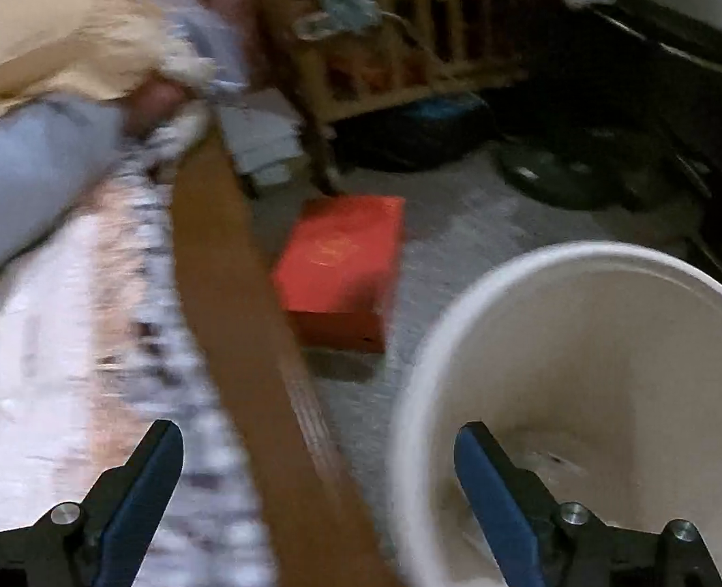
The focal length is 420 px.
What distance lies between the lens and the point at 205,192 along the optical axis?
355 millimetres

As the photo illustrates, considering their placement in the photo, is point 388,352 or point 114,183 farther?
point 388,352

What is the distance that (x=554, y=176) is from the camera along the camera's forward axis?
95.4cm

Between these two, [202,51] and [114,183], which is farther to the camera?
[202,51]

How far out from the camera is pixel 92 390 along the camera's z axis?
0.716 feet

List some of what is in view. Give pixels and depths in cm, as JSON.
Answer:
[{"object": "wooden bed rail", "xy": [239, 311], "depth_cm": 25.6}]

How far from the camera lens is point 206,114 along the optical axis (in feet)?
1.45

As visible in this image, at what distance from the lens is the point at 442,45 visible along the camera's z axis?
0.88 metres

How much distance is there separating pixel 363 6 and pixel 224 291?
75.0 cm

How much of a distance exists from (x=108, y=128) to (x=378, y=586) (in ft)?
1.35

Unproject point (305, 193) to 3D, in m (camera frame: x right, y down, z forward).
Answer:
(-0.139, -0.256, 1.047)

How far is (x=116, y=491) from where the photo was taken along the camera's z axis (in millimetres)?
70

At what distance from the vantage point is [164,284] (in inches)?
10.78

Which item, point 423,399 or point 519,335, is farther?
point 519,335

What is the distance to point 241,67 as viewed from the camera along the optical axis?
0.64 m

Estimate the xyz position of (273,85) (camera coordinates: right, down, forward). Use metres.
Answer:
(-0.258, -0.656, 1.186)

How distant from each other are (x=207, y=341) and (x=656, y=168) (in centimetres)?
114.3

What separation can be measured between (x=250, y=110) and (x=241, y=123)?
8.0cm
